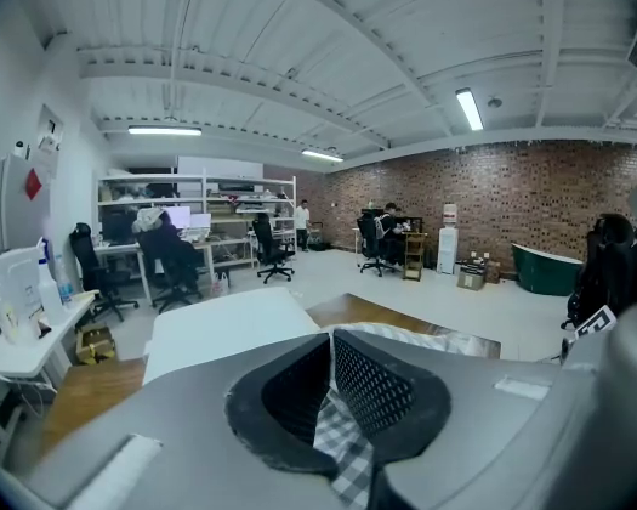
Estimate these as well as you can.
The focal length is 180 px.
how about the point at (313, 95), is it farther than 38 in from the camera yes
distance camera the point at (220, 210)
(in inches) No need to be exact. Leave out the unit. 120
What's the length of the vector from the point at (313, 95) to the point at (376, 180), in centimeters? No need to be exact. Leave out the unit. 256
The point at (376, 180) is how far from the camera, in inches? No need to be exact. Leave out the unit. 161
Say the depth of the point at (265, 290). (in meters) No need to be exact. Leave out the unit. 0.57
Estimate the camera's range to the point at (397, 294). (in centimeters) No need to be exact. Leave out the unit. 240
